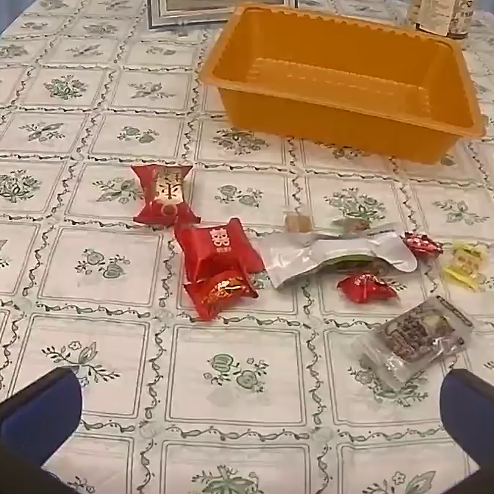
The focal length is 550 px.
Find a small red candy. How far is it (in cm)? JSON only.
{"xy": [167, 208], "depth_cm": 41.9}
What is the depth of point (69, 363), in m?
0.33
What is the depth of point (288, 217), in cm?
43.6
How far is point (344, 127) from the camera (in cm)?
50.5
